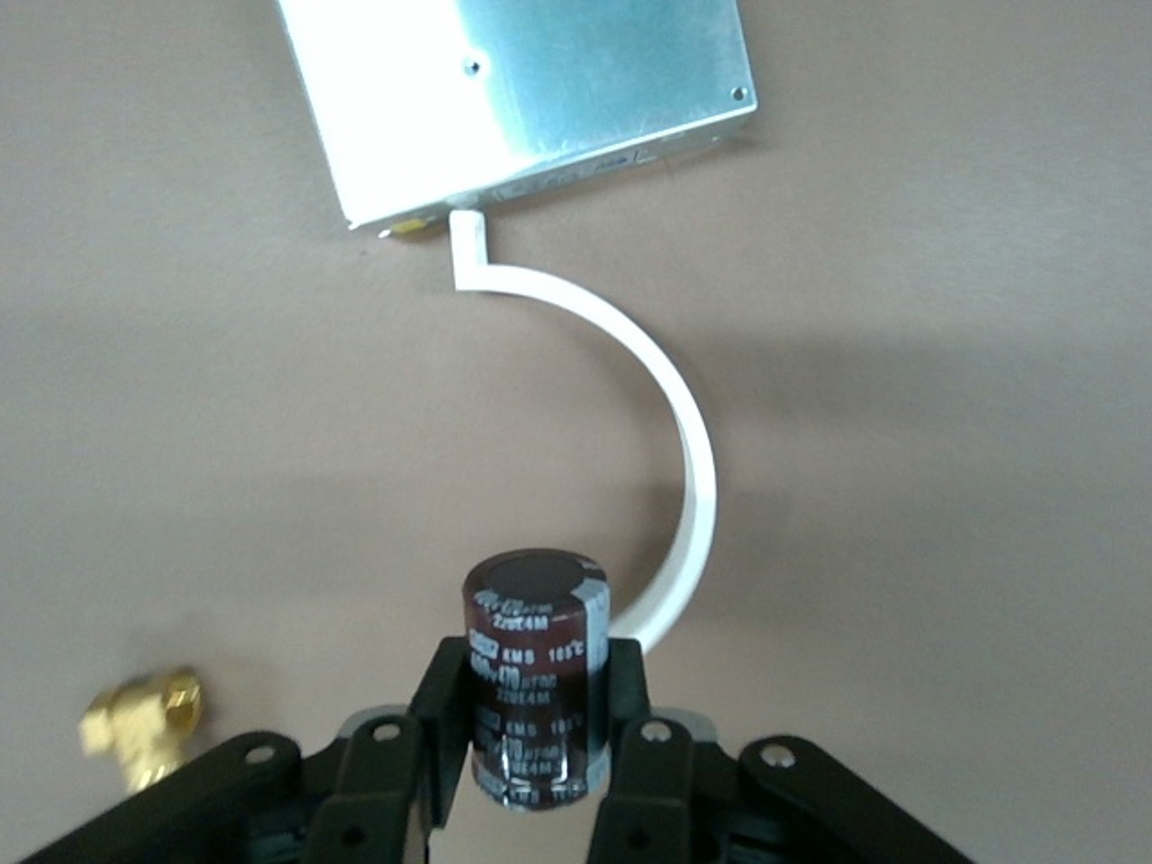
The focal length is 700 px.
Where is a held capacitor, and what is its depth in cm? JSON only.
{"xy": [535, 668], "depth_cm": 13.0}
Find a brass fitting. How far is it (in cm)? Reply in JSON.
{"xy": [141, 722], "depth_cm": 27.0}
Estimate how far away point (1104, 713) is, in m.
0.29
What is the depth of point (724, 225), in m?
0.25
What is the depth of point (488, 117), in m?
0.21
